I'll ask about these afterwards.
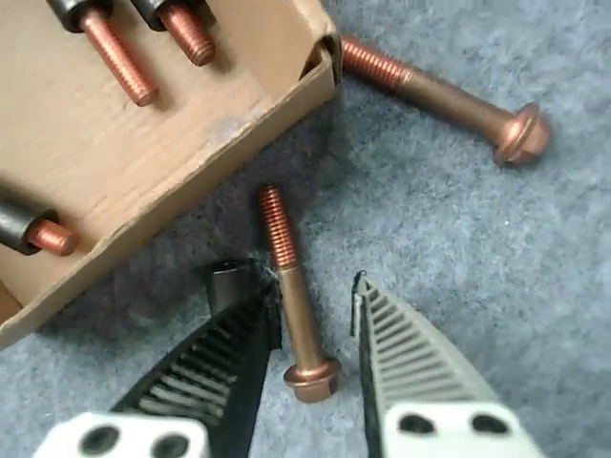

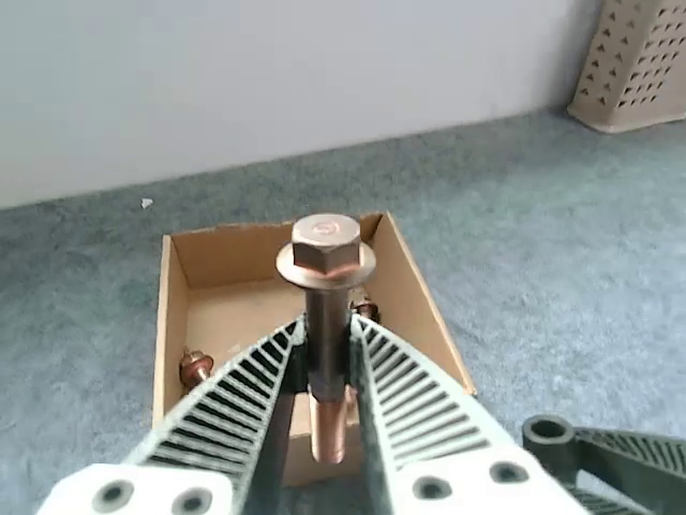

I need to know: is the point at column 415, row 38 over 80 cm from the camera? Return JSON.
{"result": false}
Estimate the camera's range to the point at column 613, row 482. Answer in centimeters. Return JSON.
{"result_cm": 17.3}
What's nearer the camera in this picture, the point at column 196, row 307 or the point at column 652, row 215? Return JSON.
{"result": "point at column 196, row 307"}
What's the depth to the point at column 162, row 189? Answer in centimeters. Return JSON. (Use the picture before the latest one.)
{"result_cm": 15.2}
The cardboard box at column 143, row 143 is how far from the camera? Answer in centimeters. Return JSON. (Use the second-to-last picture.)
{"result_cm": 15.1}
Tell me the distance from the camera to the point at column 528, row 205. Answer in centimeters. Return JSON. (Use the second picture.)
{"result_cm": 45.0}
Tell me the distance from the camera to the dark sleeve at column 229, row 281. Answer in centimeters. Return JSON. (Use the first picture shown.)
{"result_cm": 14.3}
